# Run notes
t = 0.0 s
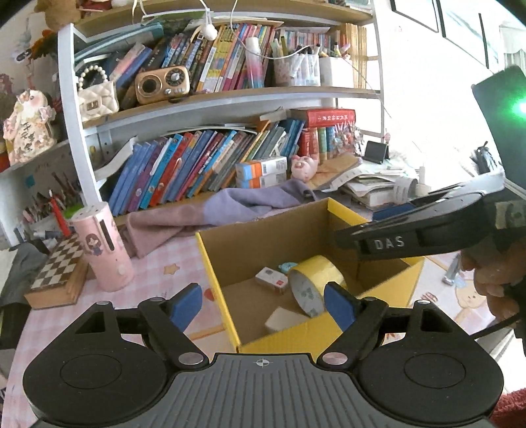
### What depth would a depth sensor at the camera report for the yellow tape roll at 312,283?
304 millimetres

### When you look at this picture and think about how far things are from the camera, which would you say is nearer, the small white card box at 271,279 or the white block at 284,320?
The white block

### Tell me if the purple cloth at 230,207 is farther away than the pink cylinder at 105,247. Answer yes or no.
Yes

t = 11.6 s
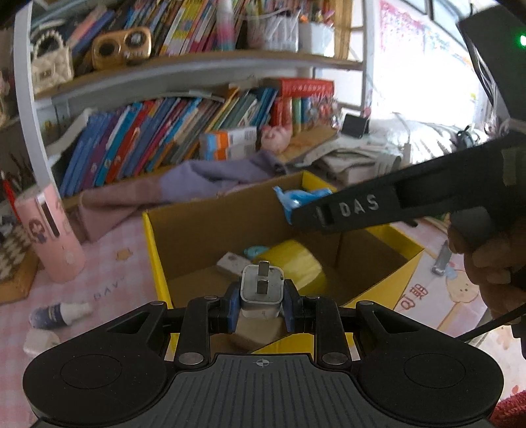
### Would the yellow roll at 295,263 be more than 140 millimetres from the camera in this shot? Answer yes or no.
Yes

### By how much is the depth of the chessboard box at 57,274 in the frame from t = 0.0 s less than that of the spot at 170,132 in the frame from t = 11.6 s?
179 millimetres

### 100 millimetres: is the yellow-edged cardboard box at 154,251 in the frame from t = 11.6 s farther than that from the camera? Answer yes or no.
Yes

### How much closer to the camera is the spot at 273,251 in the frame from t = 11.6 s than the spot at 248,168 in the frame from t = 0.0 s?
392 millimetres

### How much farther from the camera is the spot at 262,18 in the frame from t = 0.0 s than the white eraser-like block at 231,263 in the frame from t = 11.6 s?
172 millimetres

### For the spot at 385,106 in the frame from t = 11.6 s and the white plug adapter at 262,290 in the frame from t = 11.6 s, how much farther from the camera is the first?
990 millimetres

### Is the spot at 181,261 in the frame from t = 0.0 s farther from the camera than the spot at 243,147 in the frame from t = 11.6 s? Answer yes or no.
No

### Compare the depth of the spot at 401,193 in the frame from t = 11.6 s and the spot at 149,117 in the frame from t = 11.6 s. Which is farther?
The spot at 149,117 in the frame from t = 11.6 s

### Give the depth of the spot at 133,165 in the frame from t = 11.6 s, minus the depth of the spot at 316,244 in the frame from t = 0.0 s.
107 millimetres

